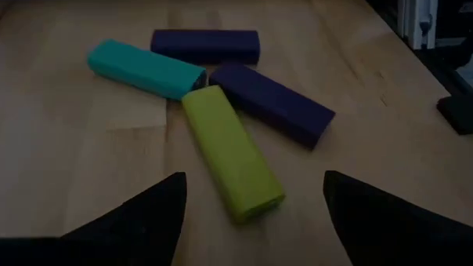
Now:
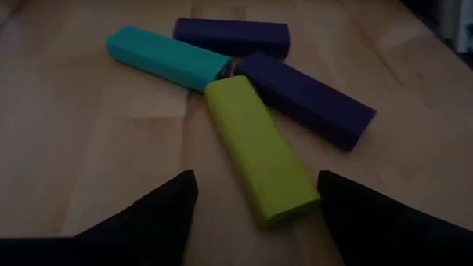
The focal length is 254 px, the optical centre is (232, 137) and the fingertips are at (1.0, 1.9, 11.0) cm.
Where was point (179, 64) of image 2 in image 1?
[158, 77]
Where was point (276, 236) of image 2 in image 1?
[248, 229]
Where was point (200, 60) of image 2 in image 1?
[176, 73]
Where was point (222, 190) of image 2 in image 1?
[201, 191]
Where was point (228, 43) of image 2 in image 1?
[203, 52]
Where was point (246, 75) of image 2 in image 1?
[219, 85]
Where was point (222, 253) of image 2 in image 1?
[202, 247]
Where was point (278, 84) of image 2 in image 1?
[248, 91]
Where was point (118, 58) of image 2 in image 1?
[101, 72]
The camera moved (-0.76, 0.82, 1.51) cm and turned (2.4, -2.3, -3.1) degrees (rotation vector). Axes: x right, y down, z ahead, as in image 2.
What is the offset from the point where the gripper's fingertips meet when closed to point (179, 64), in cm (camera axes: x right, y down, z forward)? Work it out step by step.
Same point in image 1: (158, 77)
Lens distortion: small
Without the rotation = (158, 77) rotated by (-2.4, 2.3, 3.1) degrees = (173, 85)
Disparity in y = 85 − 64 = 21 px
Pixels from centre = 85 − 137 = -52 px
Depth = (focal length × move down − pixels from centre × move ahead) / disparity = (254 × 0.82 − (-52) × 1.51) / 21 = (208.28 − (-78.52)) / 21 = 286.8 / 21 = 13.7 cm
Right of the camera = (x − centre x) × depth / focal length = (179 − 232) × 13.7 / 254 = -2.9 cm
Down from the camera = (y − centre y) × depth / focal length = (64 − 137) × 13.7 / 254 = -3.9 cm
From the fingertips = (right, down, depth) − fingertips = (-2.9, -3.9, 13.7) − (1.0, 1.9, 11.0) = (-3.9, -5.8, 2.7) cm
Is that point where the fingertips would close? no
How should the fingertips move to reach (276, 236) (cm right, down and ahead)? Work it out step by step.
Same point in image 1: (248, 229)
Lens distortion: small
Without the rotation = (248, 229) rotated by (-2.4, 2.3, 3.1) degrees = (253, 243)
Disparity in x = 253 − 276 = -23 px
Pixels from centre = 253 − 232 = 21 px
Depth = (focal length × move right − pixels from centre × move ahead) / disparity = (254 × (-0.76) − 21 × 1.51) / (-23) = (-193.04 − 31.71) / (-23) = -224.75 / (-23) = 9.8 cm
Right of the camera = (x − centre x) × depth / focal length = (276 − 232) × 9.8 / 254 = 1.7 cm
Down from the camera = (y − centre y) × depth / focal length = (236 − 137) × 9.8 / 254 = 3.8 cm
From the fingertips = (right, down, depth) − fingertips = (1.7, 3.8, 9.8) − (1.0, 1.9, 11.0) = (0.7, 1.9, -1.2) cm
Is that point where the fingertips would close? maybe
